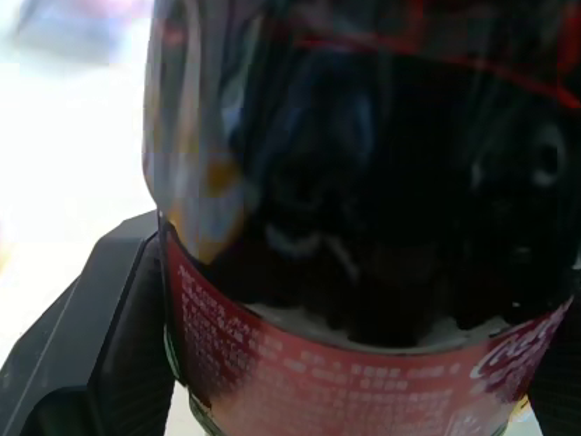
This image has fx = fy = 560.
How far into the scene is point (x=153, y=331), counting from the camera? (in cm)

7.2

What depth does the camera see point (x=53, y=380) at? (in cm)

6.0

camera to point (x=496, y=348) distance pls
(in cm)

6.1

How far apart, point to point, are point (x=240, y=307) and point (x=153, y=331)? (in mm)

18

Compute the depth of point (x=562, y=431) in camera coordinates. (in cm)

7.2

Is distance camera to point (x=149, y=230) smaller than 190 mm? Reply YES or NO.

YES

